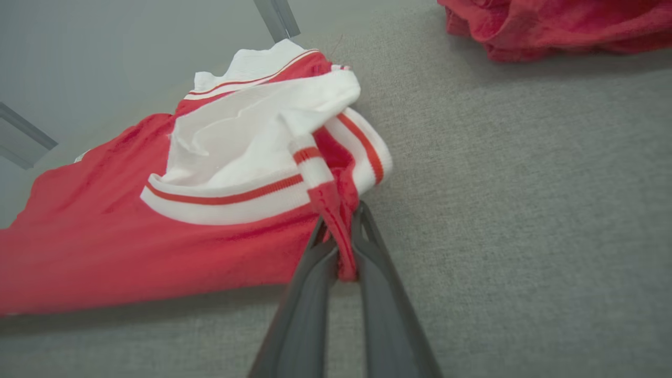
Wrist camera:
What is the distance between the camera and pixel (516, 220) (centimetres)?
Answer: Pixel (516, 220) sits about 12.0 centimetres away.
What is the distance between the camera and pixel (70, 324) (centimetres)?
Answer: Pixel (70, 324) sits about 18.1 centimetres away.
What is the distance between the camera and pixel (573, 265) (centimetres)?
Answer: Pixel (573, 265) sits about 10.5 centimetres away.
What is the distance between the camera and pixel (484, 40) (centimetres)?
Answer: Pixel (484, 40) sits about 14.5 centimetres away.
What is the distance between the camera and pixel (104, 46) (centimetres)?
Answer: Pixel (104, 46) sits about 63.1 centimetres away.
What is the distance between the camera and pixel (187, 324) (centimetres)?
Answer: Pixel (187, 324) sits about 14.8 centimetres away.
